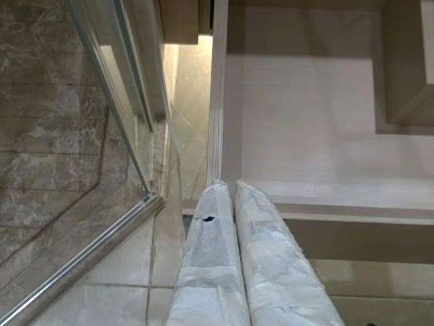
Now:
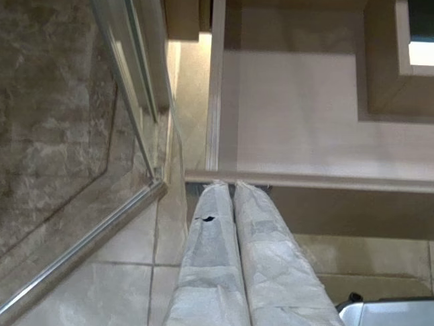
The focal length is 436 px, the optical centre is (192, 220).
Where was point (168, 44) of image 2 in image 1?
[164, 46]
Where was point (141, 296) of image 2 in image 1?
[137, 321]
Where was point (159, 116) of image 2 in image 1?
[155, 125]
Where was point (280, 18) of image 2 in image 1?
[288, 18]
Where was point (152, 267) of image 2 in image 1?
[148, 289]
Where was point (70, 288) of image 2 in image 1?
[59, 313]
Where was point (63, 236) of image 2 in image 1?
[51, 256]
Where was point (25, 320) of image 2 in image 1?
out of view
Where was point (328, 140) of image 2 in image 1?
[342, 155]
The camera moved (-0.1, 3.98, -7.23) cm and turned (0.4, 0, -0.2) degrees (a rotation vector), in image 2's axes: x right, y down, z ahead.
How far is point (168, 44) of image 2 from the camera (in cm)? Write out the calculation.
Same point in image 1: (164, 46)
Lens distortion: small
Without the rotation = (164, 46) rotated by (-0.4, 0, 0.2) degrees = (165, 49)
Disparity in y = 49 - 44 = 5 px, too small to triangulate
Depth by eye ≈ 81.2 cm
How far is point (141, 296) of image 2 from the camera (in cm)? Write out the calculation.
Same point in image 1: (137, 321)
Lens distortion: small
Without the rotation = (137, 321) rotated by (-0.4, 0, 0.2) degrees = (137, 324)
Disparity in y = 324 - 296 = 28 px
Pixels from centre = 324 - 220 = 104 px
Depth = (focal length · move down - pixels from centre · move ahead) / disparity = (436 · 3.98 - 104 · (-7.23)) / 28 = (1735.28 - (-751.92)) / 28 = 2487.2 / 28 = 88.8 cm
